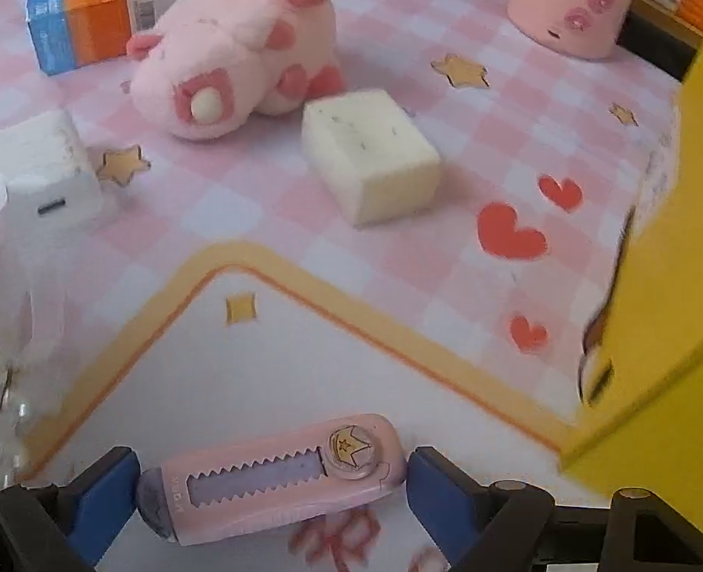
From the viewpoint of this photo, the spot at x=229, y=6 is 8.9 in away.
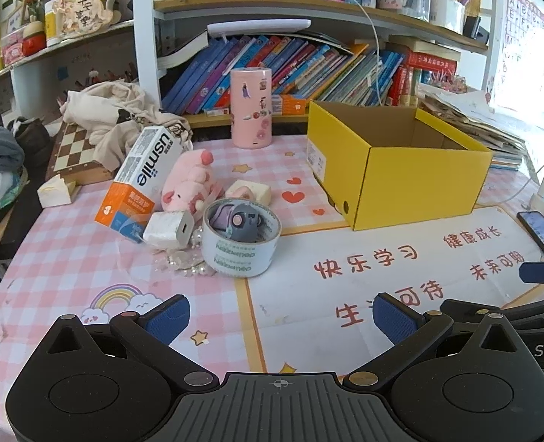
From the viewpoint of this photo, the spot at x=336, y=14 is 22.0 in away.
